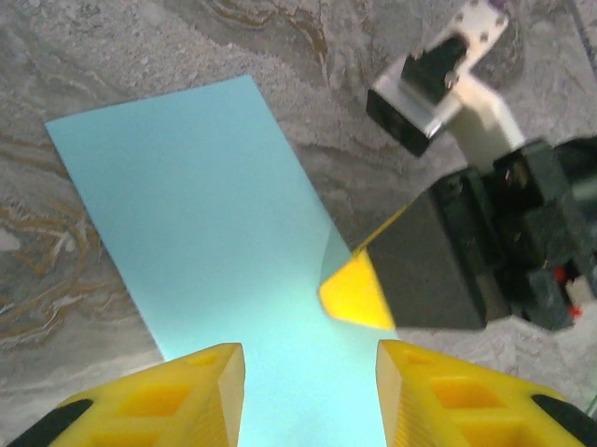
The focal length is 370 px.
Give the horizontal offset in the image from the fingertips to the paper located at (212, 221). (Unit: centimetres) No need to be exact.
Left 5cm.
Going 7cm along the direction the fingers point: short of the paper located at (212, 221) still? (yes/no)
Yes.
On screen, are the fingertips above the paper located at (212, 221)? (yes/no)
No.
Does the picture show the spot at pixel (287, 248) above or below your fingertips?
Above.
